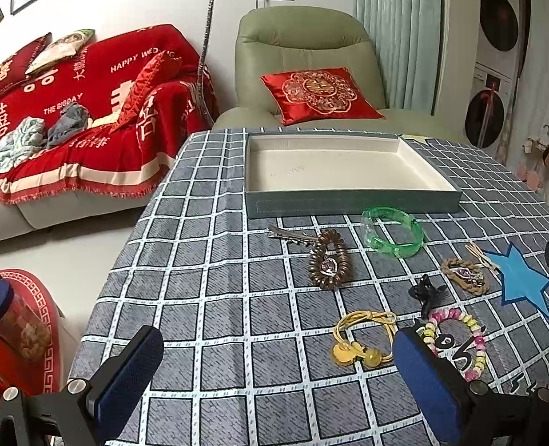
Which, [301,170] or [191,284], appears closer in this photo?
[191,284]

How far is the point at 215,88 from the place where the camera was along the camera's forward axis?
5.192ft

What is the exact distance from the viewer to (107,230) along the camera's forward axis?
119.9 cm

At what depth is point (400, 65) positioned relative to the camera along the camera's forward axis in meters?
1.174

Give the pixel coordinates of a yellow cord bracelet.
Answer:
(362, 336)

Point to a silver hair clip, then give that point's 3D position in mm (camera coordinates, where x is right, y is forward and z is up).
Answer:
[288, 234], at (15, 285, -12)

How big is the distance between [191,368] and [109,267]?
1058 mm

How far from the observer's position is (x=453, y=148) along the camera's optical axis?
56.3 centimetres

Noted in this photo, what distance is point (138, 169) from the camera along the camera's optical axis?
93.6cm

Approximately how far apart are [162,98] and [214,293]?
861 millimetres

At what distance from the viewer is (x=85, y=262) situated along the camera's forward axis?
1.029 m

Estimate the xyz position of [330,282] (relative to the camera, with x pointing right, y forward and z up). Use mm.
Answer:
(48, 229, -51)

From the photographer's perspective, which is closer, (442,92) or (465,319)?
(465,319)

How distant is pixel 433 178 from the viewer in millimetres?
378

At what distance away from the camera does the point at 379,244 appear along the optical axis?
260mm

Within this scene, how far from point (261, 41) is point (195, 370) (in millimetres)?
1429

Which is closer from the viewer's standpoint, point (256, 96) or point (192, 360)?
point (192, 360)

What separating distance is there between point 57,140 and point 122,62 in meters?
0.581

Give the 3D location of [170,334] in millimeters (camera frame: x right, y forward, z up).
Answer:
(-85, 197, -88)
